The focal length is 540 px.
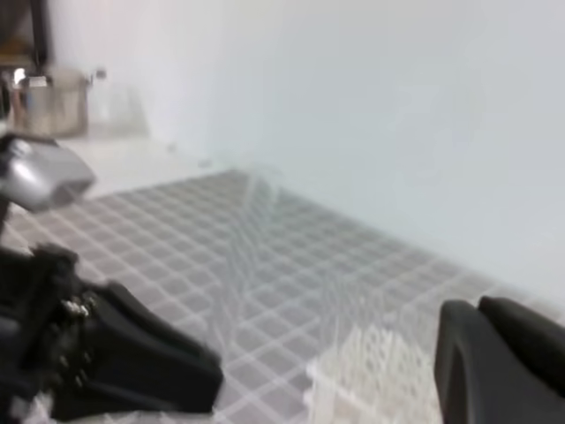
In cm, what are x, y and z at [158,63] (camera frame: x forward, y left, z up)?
(128.9, 27.3, 39.1)

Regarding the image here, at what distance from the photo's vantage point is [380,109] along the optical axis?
2.822 ft

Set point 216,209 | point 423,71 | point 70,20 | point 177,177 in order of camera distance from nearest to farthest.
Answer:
point 423,71, point 216,209, point 177,177, point 70,20

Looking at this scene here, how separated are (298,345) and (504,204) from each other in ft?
1.223

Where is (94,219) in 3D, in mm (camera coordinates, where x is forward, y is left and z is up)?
(848, 280, 11)

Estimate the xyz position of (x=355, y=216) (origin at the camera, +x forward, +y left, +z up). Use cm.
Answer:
(94.7, -14.6, 1.7)

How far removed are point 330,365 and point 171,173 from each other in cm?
74.1

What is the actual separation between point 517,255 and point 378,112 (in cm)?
30.3

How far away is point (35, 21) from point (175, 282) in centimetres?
140.9

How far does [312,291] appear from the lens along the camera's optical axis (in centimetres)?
70.2

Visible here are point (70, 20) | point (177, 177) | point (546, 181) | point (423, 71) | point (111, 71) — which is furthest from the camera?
point (70, 20)

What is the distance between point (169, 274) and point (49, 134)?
2.541ft

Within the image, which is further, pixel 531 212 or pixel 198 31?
pixel 198 31

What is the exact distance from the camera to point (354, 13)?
0.855m

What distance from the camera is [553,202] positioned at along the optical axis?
2.308 ft

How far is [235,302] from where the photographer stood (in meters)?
0.660

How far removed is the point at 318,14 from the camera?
0.907 m

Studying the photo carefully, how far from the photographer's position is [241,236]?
84.3 centimetres

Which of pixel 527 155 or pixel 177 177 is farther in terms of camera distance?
pixel 177 177

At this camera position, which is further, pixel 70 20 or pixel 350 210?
pixel 70 20

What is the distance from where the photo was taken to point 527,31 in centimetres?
68.0

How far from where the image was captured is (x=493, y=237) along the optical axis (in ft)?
2.545

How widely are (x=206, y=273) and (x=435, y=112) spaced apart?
0.409 m
